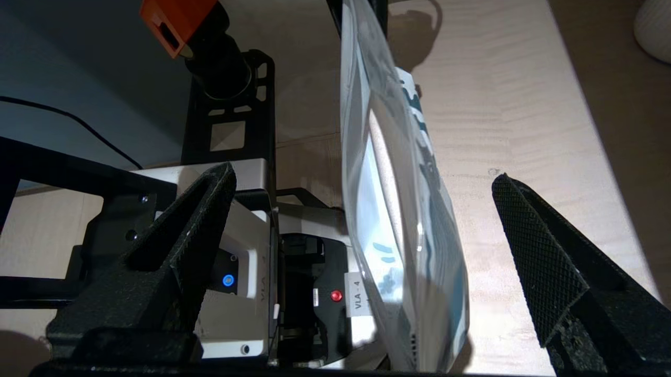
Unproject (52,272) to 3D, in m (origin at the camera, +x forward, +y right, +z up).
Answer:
(1.274, -1.068, -0.318)

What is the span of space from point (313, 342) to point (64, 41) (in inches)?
35.28

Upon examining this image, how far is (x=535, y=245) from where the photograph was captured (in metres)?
0.09

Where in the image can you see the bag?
[398, 210]

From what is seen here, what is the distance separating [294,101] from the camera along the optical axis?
1.32 metres

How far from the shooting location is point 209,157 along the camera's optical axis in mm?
542

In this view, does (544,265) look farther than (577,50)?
No

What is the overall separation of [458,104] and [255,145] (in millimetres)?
317

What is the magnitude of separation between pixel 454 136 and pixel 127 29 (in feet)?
2.66

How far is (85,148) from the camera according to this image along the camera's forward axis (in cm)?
113.6

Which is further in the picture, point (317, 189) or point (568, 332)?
point (317, 189)

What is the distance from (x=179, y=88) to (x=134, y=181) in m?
0.82

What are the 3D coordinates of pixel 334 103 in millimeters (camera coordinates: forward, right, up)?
(1272, -5, 317)

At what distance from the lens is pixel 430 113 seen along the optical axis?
0.35m

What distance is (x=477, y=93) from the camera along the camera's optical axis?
0.35 meters

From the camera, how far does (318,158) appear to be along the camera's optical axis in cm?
120.2

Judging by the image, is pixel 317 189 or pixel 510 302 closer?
pixel 510 302

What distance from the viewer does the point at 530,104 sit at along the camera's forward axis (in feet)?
1.09
